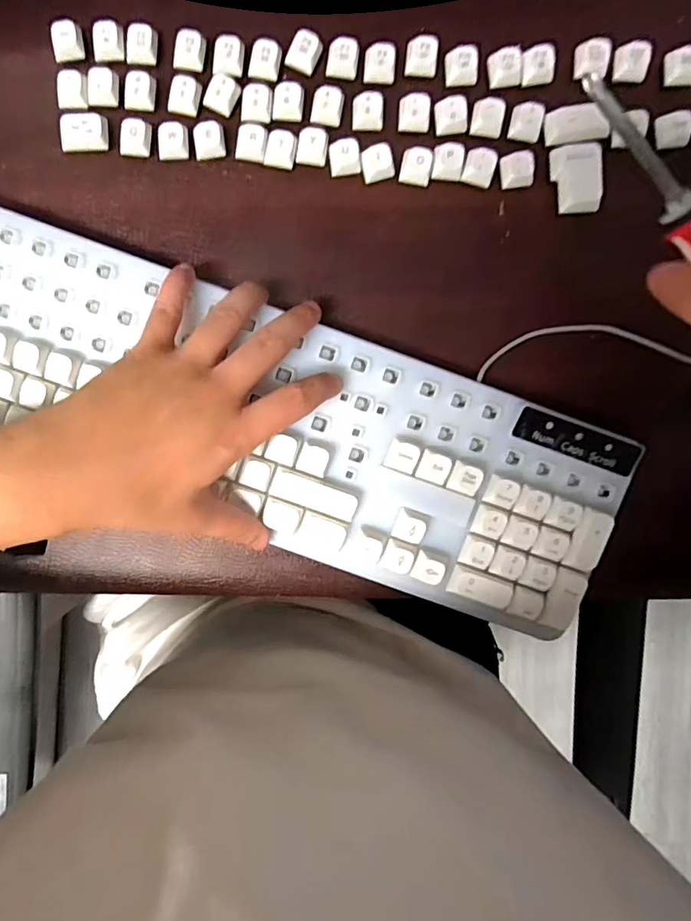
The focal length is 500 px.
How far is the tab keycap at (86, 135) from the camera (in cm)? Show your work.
Endpoints: (59, 132), (108, 132)
Physical span ≈ 2.9 cm
Span in the image = 108 − 59 = 49 px
Depth = focal length × physical span ÷ span in the image = 500 × 2.9 ÷ 49 = 29.6 cm
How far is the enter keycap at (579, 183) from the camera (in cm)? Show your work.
Endpoints: (577, 143), (577, 215)
Physical span ≈ 4.1 cm
Span in the image = 215 − 143 = 72 px
Depth = focal length × physical span ÷ span in the image = 500 × 4.1 ÷ 72 = 28.5 cm
